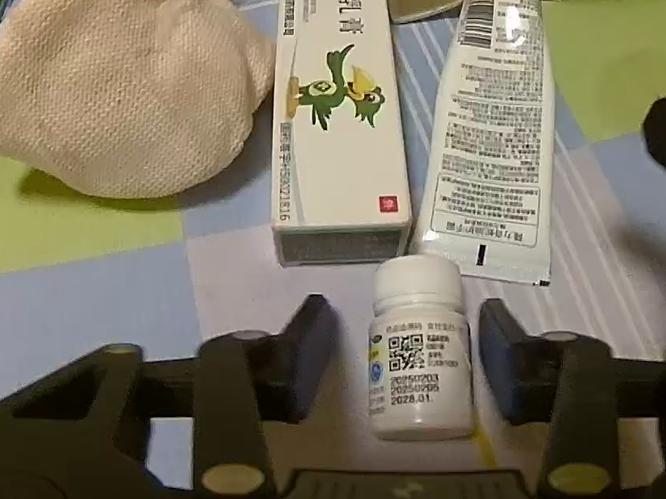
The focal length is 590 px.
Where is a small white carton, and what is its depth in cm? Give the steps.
Location: (341, 187)
Opposite edges: (274, 103), (399, 100)
Apparent size = √((399 - 274)² + (103 - 100)²) = 125 px
Physical size ≈ 3.8 cm
Depth = focal length · physical size / apparent size = 590 · 3.8 / 125 = 17.9 cm
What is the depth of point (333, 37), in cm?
19.4
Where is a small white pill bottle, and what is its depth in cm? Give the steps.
Location: (421, 348)
Opposite edges: (369, 348), (469, 346)
Apparent size = √((469 - 369)² + (348 - 346)²) = 100 px
Physical size ≈ 2.5 cm
Depth = focal length · physical size / apparent size = 590 · 2.5 / 100 = 14.8 cm
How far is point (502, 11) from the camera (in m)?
0.218
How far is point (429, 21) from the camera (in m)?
0.240
